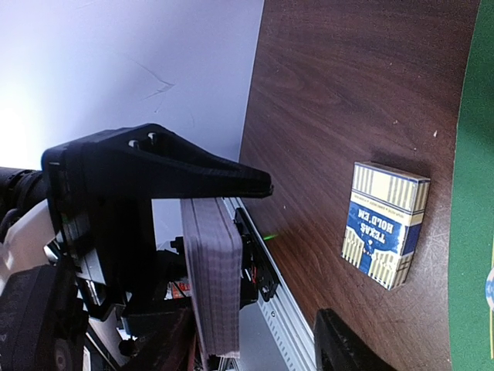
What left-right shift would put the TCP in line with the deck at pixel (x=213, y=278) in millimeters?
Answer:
Left by 13 millimetres
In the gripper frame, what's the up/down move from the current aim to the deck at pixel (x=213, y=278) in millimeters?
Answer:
Up by 28 millimetres
